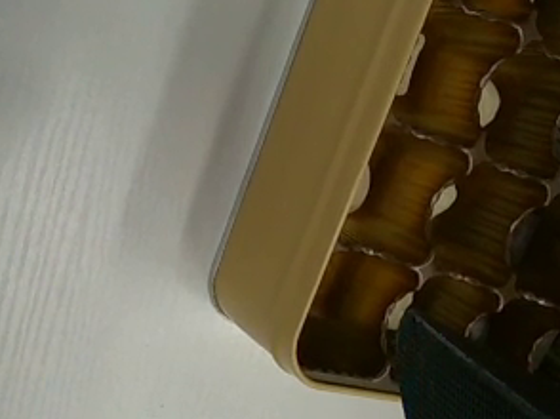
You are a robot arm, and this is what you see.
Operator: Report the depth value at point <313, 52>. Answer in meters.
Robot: approximately 0.263 m
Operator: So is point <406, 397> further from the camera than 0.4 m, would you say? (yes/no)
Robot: no
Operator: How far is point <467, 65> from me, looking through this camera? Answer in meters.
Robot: approximately 0.272 m
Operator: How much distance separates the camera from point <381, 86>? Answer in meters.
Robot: approximately 0.233 m
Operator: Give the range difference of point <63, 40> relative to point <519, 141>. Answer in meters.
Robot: approximately -0.070 m
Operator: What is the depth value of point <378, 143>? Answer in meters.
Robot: approximately 0.284 m
